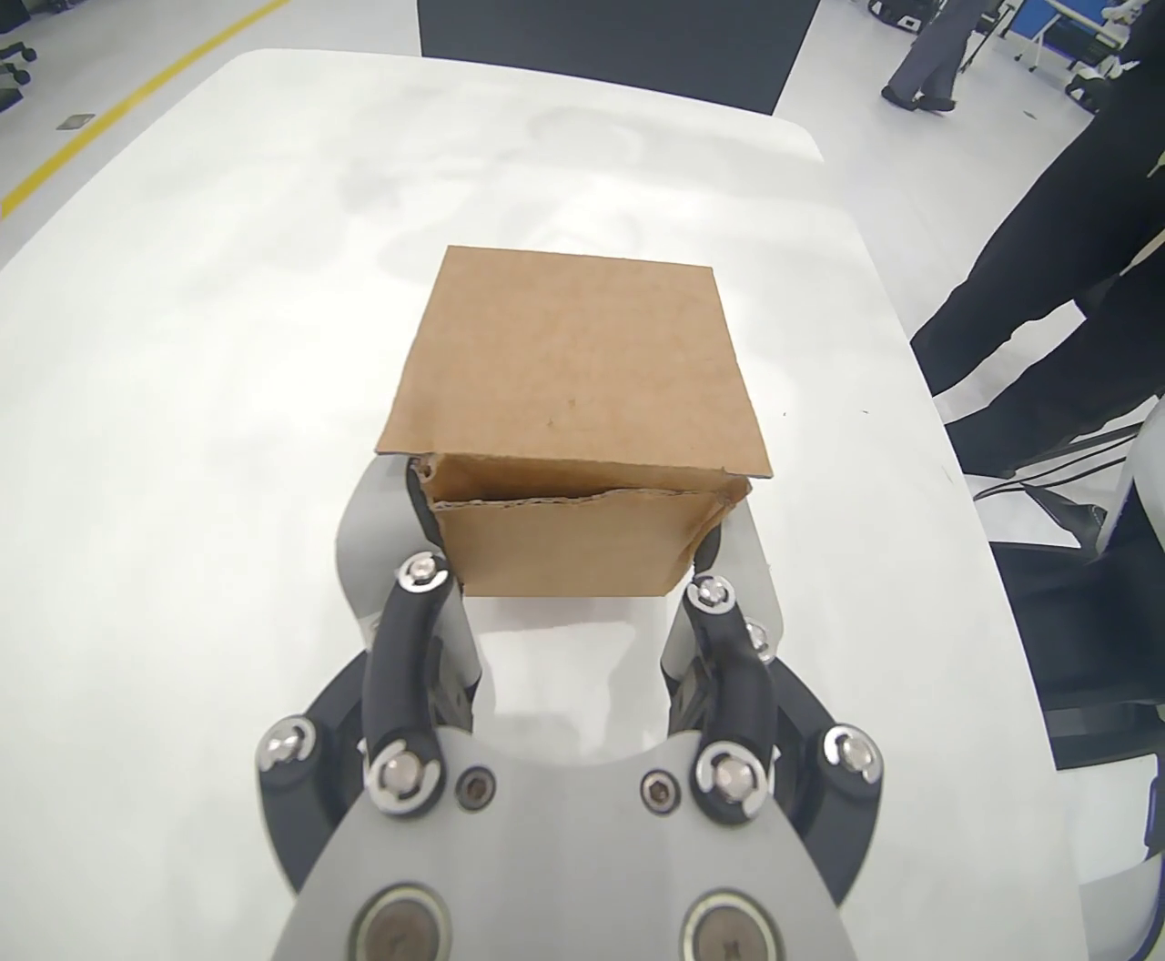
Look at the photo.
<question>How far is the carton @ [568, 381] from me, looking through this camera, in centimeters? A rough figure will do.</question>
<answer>Around 10 cm</answer>
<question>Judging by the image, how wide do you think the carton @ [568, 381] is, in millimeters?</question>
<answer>Around 81 mm</answer>
